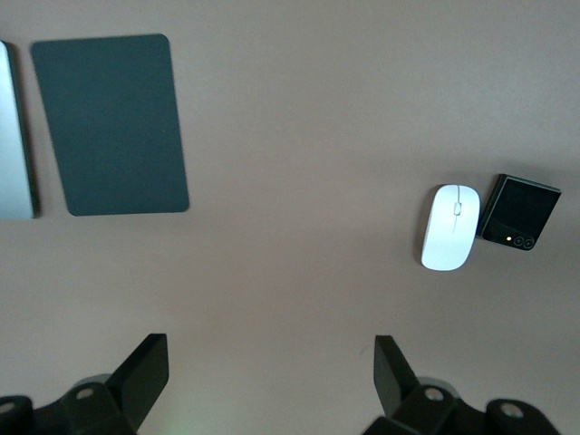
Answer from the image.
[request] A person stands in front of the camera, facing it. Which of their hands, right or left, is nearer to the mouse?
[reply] left
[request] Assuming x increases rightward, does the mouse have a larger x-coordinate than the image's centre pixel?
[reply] yes
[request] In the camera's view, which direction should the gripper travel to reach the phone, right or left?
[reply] right
